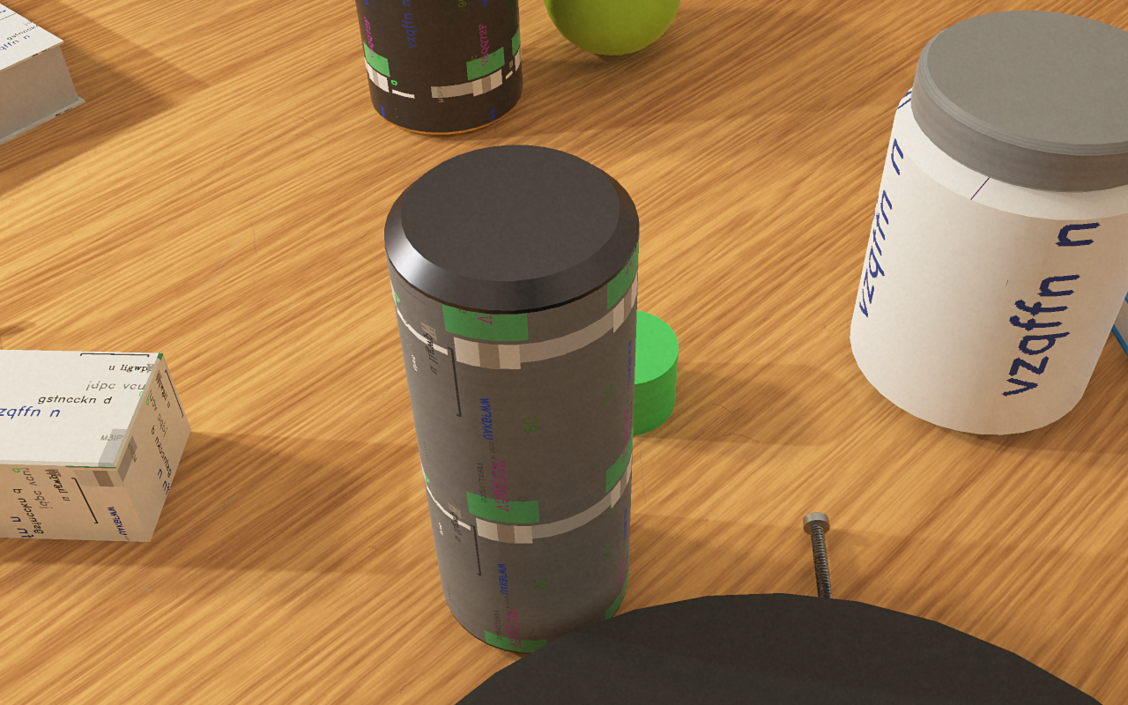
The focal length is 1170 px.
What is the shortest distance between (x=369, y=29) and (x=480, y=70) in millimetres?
47

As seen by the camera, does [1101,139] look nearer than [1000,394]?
Yes

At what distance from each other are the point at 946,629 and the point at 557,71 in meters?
0.317

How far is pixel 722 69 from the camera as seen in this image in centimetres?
52.5

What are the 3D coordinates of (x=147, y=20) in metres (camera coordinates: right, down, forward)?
(-0.201, -0.161, 0.566)

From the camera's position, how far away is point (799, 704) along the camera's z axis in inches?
11.57

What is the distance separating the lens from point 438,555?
1.015 feet

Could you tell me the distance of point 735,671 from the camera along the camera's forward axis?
0.298m

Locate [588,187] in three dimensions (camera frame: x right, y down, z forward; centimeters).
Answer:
(0.5, -3.5, 24.5)

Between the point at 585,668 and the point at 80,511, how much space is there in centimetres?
15.4

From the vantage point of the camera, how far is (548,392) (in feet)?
0.795

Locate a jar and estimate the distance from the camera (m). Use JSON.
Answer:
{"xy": [999, 224], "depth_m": 0.309}

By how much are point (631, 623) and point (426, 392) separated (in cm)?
9.2

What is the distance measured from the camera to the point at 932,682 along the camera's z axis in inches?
11.54

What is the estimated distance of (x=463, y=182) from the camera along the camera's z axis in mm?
247

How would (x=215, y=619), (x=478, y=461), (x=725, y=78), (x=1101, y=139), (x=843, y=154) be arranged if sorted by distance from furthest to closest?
(x=725, y=78)
(x=843, y=154)
(x=215, y=619)
(x=1101, y=139)
(x=478, y=461)

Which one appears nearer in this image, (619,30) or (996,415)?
(996,415)

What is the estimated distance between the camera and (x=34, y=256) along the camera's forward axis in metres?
0.442
